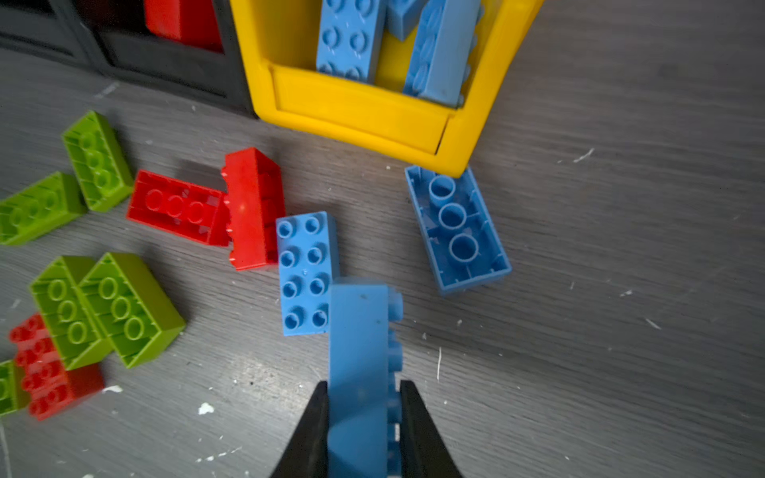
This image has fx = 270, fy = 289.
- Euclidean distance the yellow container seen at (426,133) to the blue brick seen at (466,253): 2 inches
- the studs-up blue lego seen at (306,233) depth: 6 inches
